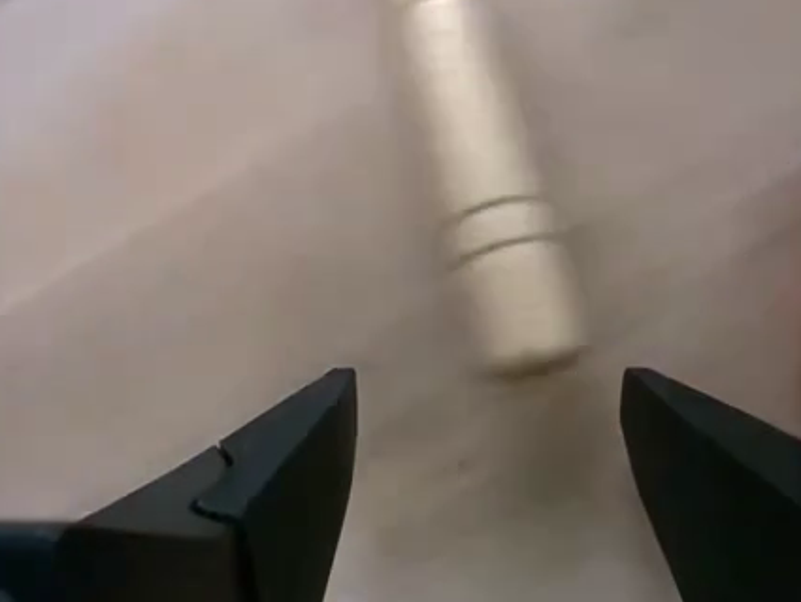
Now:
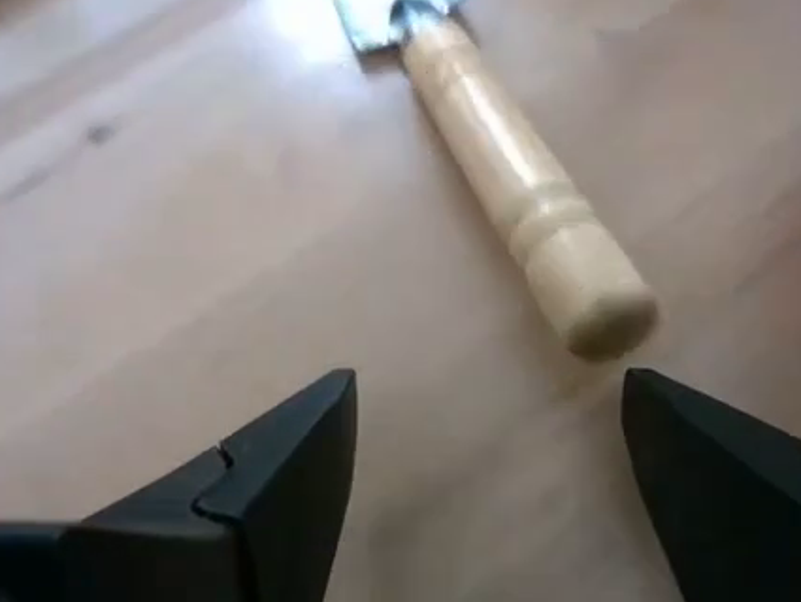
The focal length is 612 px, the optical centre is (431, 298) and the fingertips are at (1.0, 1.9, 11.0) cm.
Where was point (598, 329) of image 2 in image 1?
[522, 370]
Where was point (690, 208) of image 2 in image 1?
[680, 181]
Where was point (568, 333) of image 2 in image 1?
[492, 366]
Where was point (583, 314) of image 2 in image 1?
[507, 358]
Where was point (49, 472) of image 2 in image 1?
[26, 375]
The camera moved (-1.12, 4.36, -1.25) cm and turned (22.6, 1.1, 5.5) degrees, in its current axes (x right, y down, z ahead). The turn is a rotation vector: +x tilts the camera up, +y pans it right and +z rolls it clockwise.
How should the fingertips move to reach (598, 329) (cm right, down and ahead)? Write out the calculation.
Match in image 1: (522, 370)
Lens distortion: small
Corrected for the turn = (522, 370) rotated by (-22.6, -1.1, -5.5) degrees = (541, 630)
Disparity in y = 630 − 329 = 301 px
Pixels from centre = 630 − 298 = 332 px
Depth = (focal length × move down − pixels from centre × move ahead) ÷ disparity = (612 × 4.36 − 332 × (-1.25)) ÷ 301 = (2668.32 − (-415)) ÷ 301 = 3083.32 ÷ 301 = 10.2 cm
Right of the camera = (x − centre x) × depth ÷ focal length = (598 − 431) × 10.2 ÷ 612 = 2.8 cm
Down from the camera = (y − centre y) × depth ÷ focal length = (329 − 298) × 10.2 ÷ 612 = 0.5 cm
Offset = (right, down, depth) − fingertips = (2.8, 0.5, 10.2) − (1.0, 1.9, 11.0) = (1.8, -1.4, -0.8) cm
If I closed now, would that point be between the fingertips? maybe
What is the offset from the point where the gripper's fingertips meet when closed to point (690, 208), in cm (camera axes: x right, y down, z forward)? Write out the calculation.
Match in image 1: (680, 181)
Lens distortion: small
Corrected for the turn = (680, 181) rotated by (-22.6, -1.1, -5.5) degrees = (665, 402)
Disparity in y = 402 − 208 = 194 px
Pixels from centre = 402 − 298 = 104 px
Depth = (focal length × move down − pixels from centre × move ahead) ÷ disparity = (612 × 4.36 − 104 × (-1.25)) ÷ 194 = (2668.32 − (-130)) ÷ 194 = 2798.32 ÷ 194 = 14.4 cm
Right of the camera = (x − centre x) × depth ÷ focal length = (690 − 431) × 14.4 ÷ 612 = 6.1 cm
Down from the camera = (y − centre y) × depth ÷ focal length = (208 − 298) × 14.4 ÷ 612 = -2.1 cm
Offset = (right, down, depth) − fingertips = (6.1, -2.1, 14.4) − (1.0, 1.9, 11.0) = (5.1, -4.0, 3.4) cm
If I closed now, would that point be between the fingertips? no
